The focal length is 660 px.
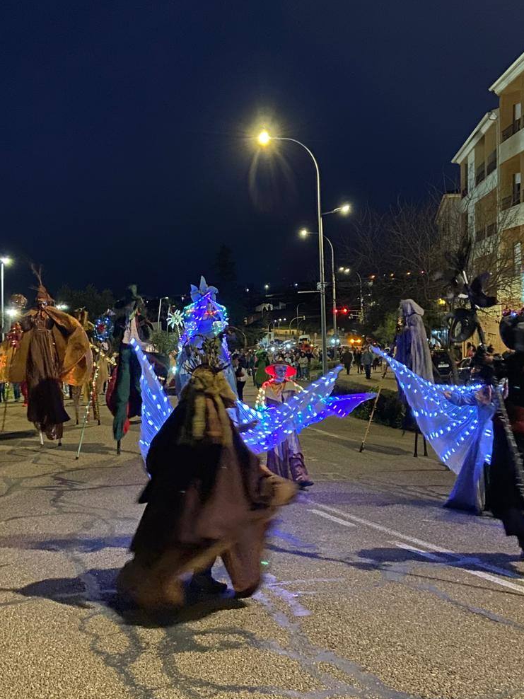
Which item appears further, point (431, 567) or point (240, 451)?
point (431, 567)

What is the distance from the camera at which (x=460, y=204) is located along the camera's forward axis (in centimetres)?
2443

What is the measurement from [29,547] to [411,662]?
400 centimetres

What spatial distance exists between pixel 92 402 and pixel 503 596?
13.2 meters

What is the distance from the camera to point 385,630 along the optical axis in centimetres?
449

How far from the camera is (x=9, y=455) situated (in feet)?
40.6

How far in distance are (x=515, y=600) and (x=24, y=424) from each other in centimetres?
1486

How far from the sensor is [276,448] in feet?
30.6

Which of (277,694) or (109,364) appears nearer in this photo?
(277,694)

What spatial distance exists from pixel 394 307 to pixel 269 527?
20727 mm

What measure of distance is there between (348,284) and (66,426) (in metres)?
23.3

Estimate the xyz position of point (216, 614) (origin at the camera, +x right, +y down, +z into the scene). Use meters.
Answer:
(-0.33, 1.92, 4.81)

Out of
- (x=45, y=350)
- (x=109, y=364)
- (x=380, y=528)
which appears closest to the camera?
(x=380, y=528)

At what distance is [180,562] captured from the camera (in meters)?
4.58

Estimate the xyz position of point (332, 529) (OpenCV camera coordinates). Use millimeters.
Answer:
(755, 1941, 7155)

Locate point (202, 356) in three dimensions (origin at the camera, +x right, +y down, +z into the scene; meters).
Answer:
(-0.54, 0.07, 5.98)

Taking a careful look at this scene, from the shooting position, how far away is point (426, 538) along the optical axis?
681 cm

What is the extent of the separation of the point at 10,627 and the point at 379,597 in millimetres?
2685

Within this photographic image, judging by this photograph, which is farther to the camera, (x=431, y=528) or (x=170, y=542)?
(x=431, y=528)

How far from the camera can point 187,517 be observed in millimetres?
4537

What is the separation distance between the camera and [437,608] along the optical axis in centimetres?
486

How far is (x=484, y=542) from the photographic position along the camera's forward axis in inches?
261

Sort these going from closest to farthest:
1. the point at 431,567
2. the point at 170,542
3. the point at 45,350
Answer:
the point at 170,542 → the point at 431,567 → the point at 45,350
